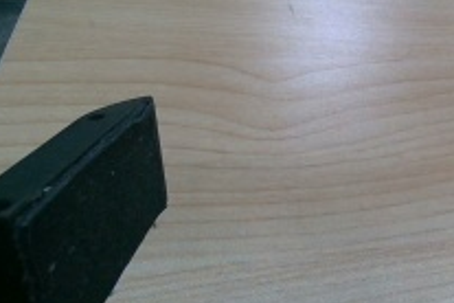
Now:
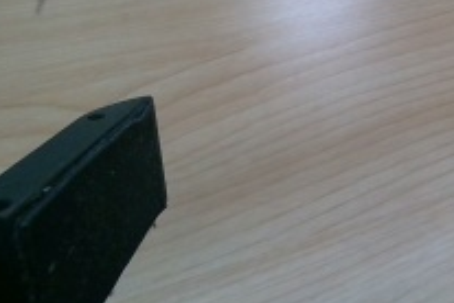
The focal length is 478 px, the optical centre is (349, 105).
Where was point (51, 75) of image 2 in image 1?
[230, 42]
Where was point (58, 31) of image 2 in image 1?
[231, 6]
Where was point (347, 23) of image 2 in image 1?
out of view
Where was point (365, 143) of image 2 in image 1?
out of view
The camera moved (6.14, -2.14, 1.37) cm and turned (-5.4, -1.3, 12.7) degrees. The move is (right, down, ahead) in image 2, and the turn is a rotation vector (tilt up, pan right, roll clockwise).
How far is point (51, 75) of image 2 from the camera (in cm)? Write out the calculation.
Match in image 1: (230, 42)
Lens distortion: small
With the camera's turn undone = (230, 42) rotated by (5.4, 1.3, -12.7) degrees = (224, 23)
Shift in x = 224 - 51 = 173 px
Pixels from centre = 224 - 349 = -125 px
Depth = (focal length * move right - pixels from centre * move ahead) / shift = (478 * 6.14 - (-125) * 1.37) / 173 = (2934.92 - (-171.25)) / 173 = 3106.17 / 173 = 18.0 cm
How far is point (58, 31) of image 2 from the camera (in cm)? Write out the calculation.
Match in image 1: (231, 6)
Lens distortion: small
With the camera's turn undone = (231, 6) rotated by (5.4, 1.3, -12.7) degrees = (216, -13)
Shift in x = 216 - 58 = 158 px
Pixels from centre = 216 - 349 = -133 px
Depth = (focal length * move right - pixels from centre * move ahead) / shift = (478 * 6.14 - (-133) * 1.37) / 158 = (2934.92 - (-182.21)) / 158 = 3117.13 / 158 = 19.7 cm
